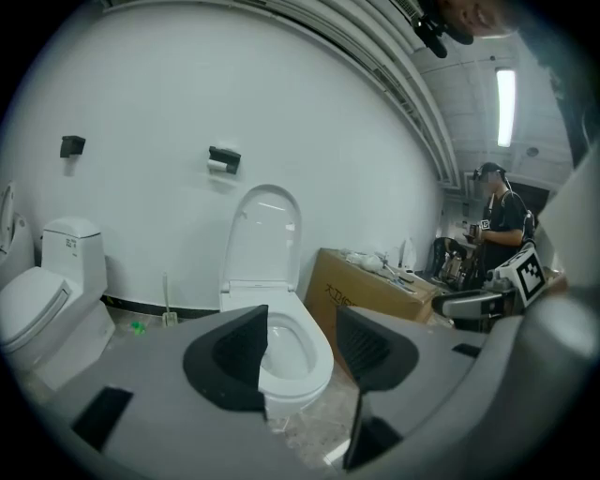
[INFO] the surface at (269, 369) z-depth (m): 0.513
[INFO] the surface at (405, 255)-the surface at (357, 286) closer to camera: surface at (357, 286)
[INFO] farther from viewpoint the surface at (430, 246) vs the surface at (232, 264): surface at (430, 246)
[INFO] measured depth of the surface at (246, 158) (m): 0.739
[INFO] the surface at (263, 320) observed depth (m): 0.092
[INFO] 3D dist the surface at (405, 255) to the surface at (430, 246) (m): 1.838
